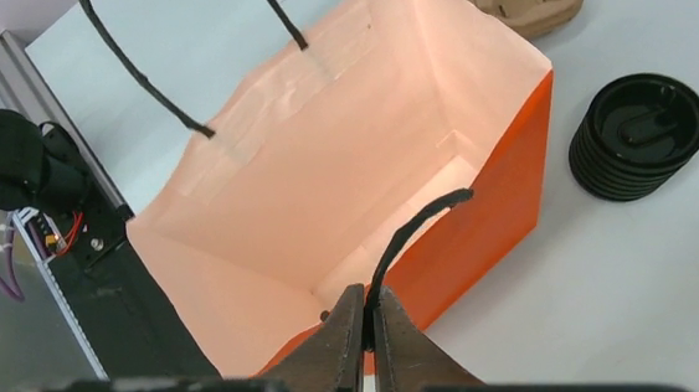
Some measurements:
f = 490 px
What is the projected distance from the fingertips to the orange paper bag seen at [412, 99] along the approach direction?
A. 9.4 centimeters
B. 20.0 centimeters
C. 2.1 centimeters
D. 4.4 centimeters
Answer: B
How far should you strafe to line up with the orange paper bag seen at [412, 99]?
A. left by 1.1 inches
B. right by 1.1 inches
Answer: B
